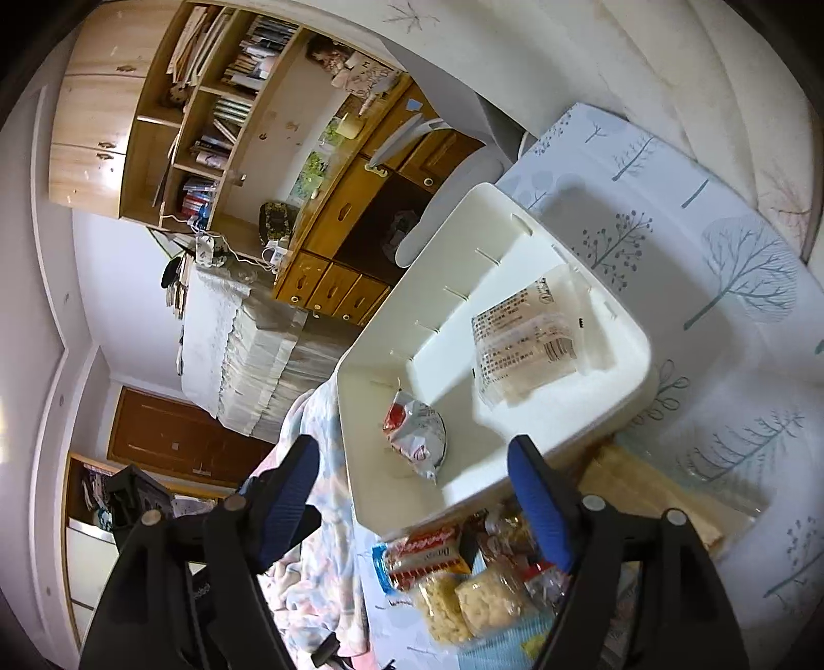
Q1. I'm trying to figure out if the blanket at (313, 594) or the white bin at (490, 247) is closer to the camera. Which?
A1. The white bin.

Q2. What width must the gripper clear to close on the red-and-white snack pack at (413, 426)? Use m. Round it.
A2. 0.07 m.

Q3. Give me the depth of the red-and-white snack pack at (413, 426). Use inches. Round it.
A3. 12 in.

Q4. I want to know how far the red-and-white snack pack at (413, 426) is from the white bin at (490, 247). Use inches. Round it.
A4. 8 in.

